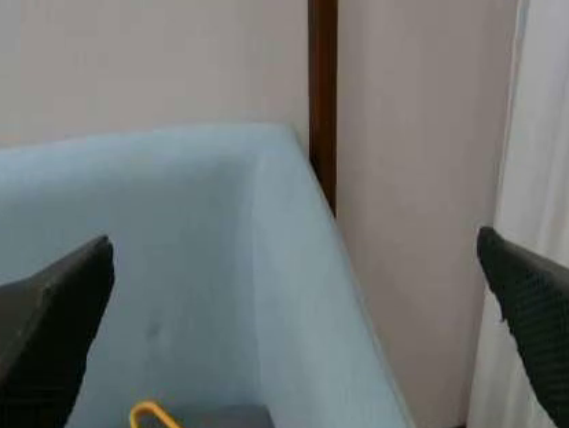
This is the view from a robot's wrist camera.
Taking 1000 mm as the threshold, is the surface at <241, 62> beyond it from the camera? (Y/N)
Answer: N
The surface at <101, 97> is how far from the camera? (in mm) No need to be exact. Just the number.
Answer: 706
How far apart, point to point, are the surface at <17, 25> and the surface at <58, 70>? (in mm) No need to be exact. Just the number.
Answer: 72
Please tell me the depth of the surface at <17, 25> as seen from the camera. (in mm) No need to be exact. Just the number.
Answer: 656
